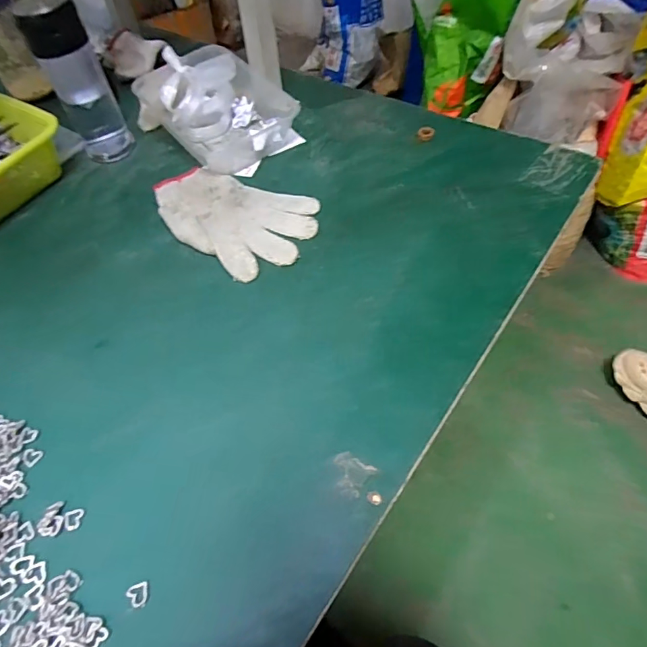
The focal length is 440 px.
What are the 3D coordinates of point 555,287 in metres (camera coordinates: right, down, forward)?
(0.659, -0.104, 1.314)

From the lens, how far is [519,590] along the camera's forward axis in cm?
94.5

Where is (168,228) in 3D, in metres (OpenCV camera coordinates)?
(-0.180, -0.110, 0.498)

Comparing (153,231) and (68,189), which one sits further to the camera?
(68,189)

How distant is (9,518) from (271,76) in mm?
601

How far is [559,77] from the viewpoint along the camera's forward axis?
3.597 ft

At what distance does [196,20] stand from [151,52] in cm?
150.4

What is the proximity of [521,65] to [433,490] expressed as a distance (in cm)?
107.2

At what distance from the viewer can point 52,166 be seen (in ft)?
1.810

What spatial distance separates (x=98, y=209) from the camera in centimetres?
53.4

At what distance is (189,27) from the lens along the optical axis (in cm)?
188.4

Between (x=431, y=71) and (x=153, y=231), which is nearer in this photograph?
(x=153, y=231)

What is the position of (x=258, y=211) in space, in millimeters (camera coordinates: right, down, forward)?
(-77, -131, 511)

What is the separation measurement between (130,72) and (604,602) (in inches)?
52.19

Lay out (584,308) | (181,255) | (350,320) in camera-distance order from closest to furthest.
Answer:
(350,320) < (181,255) < (584,308)

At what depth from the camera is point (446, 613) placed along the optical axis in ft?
2.998

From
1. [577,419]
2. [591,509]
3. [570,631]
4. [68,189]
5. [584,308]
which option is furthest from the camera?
[584,308]

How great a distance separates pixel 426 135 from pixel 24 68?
612 mm

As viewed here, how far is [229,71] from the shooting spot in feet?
1.886

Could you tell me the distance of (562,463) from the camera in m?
1.076

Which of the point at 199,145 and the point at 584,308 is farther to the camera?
the point at 584,308

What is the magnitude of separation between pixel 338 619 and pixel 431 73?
143.2 cm

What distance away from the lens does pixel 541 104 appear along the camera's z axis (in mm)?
1138
